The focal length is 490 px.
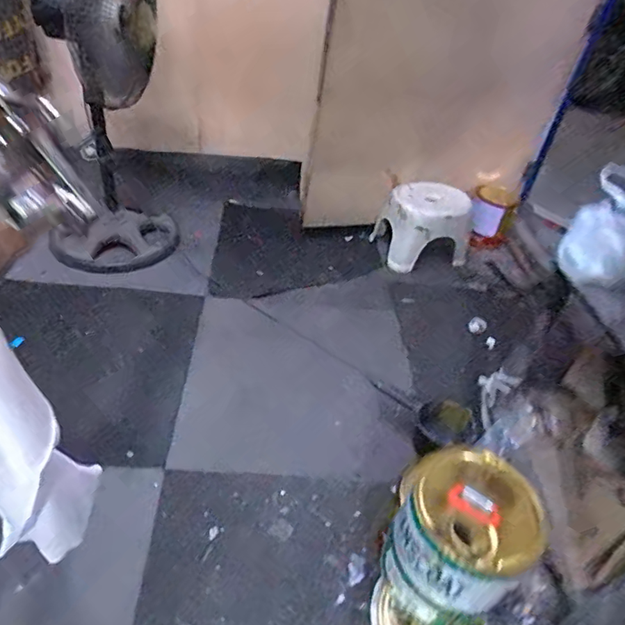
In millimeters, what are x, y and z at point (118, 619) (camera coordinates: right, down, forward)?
(-340, 537, 862)

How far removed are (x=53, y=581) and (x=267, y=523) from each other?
400 millimetres

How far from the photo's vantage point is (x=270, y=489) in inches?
41.80

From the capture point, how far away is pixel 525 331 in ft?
5.01

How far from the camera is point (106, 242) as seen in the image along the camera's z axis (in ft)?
5.31

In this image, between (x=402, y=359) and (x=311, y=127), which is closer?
(x=402, y=359)

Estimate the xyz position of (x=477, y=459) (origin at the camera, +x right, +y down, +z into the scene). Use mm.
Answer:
(231, 206, 703)

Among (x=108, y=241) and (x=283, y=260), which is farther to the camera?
(x=283, y=260)

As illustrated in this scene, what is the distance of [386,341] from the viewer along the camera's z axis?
5.061 feet

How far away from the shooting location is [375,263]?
6.269ft

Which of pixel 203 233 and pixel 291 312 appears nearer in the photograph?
pixel 291 312

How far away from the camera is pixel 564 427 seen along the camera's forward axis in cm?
102.4

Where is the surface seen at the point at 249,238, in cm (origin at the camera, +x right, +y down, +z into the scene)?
(-25.5, -29.7, 196.0)

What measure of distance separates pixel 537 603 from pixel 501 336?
780 millimetres

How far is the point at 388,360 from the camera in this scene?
56.08 inches

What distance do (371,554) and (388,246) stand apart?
3.706ft

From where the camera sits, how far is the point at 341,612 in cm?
89.8

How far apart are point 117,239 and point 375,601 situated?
135.2 centimetres

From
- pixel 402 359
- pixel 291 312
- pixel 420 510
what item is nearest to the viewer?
pixel 420 510

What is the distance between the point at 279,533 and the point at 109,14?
140.4 cm

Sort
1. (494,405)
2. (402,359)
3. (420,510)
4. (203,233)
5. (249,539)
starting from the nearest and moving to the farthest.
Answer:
(420,510) < (249,539) < (494,405) < (402,359) < (203,233)

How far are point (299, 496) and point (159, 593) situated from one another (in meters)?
0.32

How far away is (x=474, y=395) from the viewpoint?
1.21 metres
